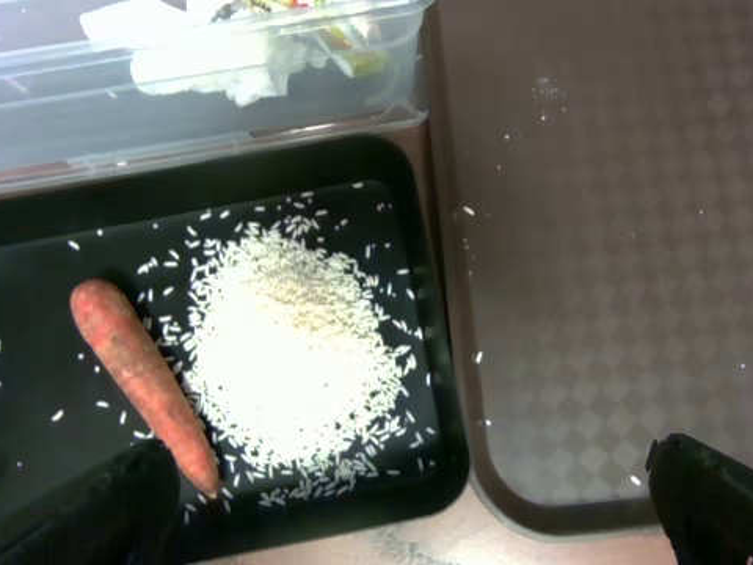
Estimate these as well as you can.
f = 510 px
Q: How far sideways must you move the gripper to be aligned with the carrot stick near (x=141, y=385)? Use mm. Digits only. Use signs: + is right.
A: -132
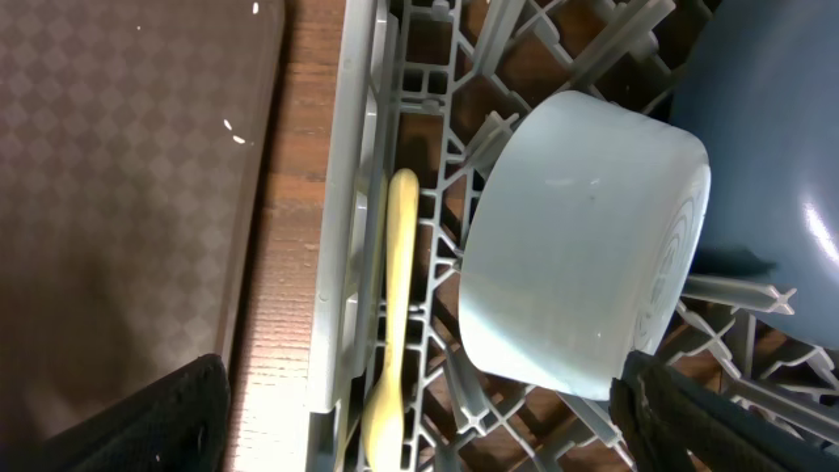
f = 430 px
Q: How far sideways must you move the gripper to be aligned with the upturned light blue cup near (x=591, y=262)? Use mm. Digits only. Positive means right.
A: 50
